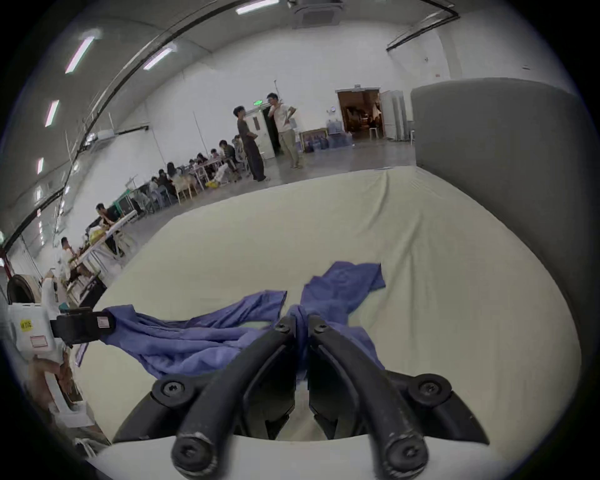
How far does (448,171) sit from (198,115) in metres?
8.083

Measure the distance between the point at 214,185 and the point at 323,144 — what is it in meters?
3.708

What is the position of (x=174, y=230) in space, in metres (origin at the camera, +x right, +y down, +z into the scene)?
(-0.855, -0.063, 1.022)

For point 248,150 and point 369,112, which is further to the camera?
point 369,112

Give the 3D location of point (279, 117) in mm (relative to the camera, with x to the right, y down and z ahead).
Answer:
(-445, -2688, 3281)

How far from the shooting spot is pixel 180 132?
5.506 meters

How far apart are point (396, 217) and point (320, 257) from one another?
29.8 centimetres

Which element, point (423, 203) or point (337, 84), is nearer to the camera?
point (423, 203)

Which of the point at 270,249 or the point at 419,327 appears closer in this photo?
the point at 419,327

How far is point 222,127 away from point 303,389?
25.161ft

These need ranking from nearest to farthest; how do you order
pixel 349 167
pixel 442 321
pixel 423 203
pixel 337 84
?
pixel 442 321
pixel 423 203
pixel 349 167
pixel 337 84

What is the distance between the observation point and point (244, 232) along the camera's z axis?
699 millimetres

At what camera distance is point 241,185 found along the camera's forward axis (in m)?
3.822

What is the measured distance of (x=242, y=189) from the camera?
3525 millimetres

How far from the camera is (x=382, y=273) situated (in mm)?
370

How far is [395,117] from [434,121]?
5603 mm

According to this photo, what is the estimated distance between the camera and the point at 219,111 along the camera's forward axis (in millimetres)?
5187

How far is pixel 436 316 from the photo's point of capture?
0.806 ft

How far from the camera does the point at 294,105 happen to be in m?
5.147

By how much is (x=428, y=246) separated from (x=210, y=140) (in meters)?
7.855

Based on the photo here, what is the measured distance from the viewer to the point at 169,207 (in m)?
4.742

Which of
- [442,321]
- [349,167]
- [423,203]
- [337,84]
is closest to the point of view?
[442,321]

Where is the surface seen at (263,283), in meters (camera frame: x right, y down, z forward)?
(-0.092, 0.111, 0.441)
